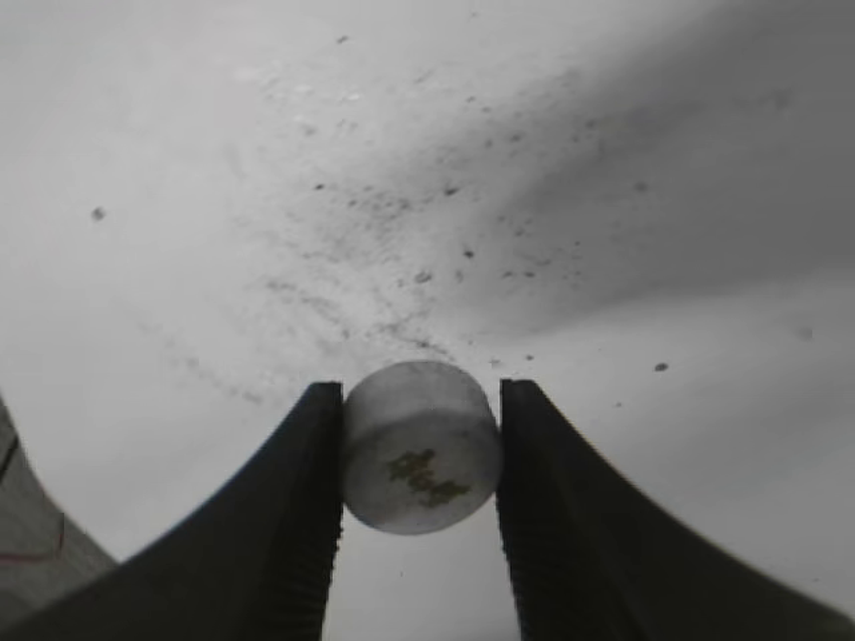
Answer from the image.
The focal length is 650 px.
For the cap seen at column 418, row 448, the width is 2.6 cm.
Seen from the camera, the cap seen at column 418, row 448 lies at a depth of 10.3 cm.
